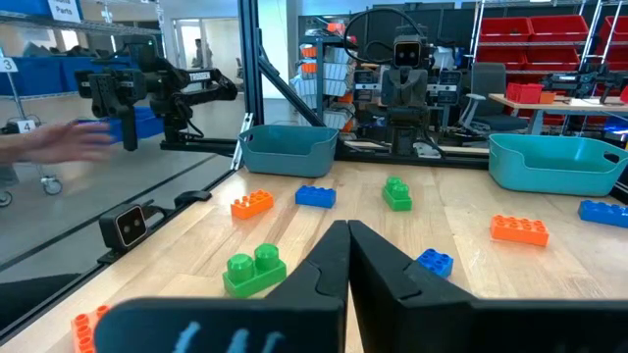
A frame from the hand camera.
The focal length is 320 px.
**Scanning the image from right to left, would you reach the green block @ <249, 276> after or before the gripper?**
After.

**Turn the image a quarter turn counterclockwise. Which of the green block @ <249, 276> or the blue two-by-four studded plastic brick @ <312, 196> would then be further left?**
The blue two-by-four studded plastic brick.

**If the only one of the green block @ <249, 276> and the blue two-by-four studded plastic brick @ <312, 196> left unmoved is the one nearest the lens, is the green block @ <249, 276> left unmoved?**
Yes.

**If the blue two-by-four studded plastic brick @ <312, 196> were moved to exactly where the green block @ <249, 276> is, would it look bigger in the photo?**
Yes.

**To grab the green block @ <249, 276>, should the operator jog the gripper to the right or left, as seen in the camera image?**
Left.

